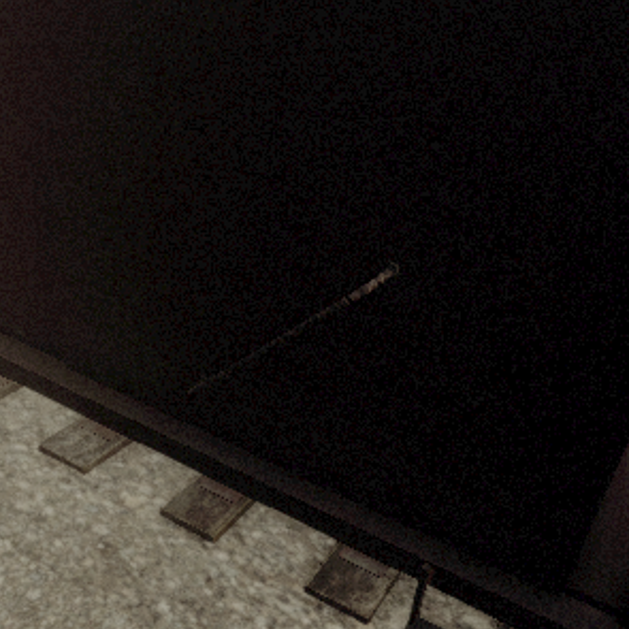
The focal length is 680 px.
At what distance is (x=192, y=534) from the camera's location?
13.2 feet

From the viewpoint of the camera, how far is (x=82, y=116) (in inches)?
101

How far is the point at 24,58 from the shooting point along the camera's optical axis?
261 centimetres

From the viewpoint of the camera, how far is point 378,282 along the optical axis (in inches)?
81.3

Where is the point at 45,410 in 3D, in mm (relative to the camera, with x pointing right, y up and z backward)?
(-1886, -723, -4972)

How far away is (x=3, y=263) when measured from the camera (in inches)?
129

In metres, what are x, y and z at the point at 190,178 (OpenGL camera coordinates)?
(-0.40, 0.44, -2.42)

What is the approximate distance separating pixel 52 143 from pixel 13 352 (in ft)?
3.79

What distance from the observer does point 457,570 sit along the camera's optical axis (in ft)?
7.74

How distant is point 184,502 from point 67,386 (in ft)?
4.40

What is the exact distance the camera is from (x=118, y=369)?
310 cm

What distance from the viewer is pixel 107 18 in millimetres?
2339

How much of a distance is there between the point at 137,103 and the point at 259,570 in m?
2.60

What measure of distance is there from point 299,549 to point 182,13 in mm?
2929

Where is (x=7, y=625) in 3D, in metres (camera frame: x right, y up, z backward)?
(-1.63, -1.69, -3.61)

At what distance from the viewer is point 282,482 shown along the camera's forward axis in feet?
8.89
